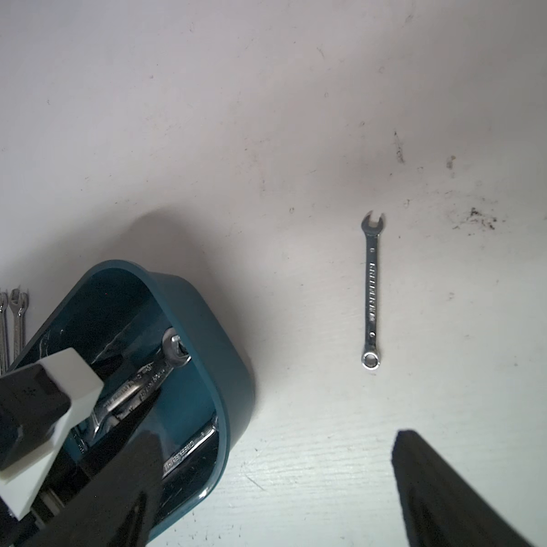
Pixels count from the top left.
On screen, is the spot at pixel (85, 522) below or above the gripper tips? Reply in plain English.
The spot at pixel (85, 522) appears below the gripper tips in the camera image.
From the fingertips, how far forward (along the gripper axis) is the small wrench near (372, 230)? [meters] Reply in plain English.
Only counting the approach direction, the small wrench near (372, 230) is forward of the fingertip plane by 0.139 m.
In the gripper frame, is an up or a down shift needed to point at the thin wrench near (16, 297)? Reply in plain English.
In the gripper's frame, the vertical direction toward the thin wrench near (16, 297) is down.
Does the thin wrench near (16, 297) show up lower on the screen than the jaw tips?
No.
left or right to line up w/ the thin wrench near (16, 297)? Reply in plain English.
To bring the tool in line with the thin wrench near (16, 297), nudge it left.
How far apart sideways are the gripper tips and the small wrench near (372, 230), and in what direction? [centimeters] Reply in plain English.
Centering the tool tip on the small wrench near (372, 230) calls for a sideways translation of 6.5 cm to the right.
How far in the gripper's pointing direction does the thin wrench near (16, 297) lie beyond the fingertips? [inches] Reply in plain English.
The along-axis distance from the fingertips to the thin wrench near (16, 297) works out to 9.4 in.
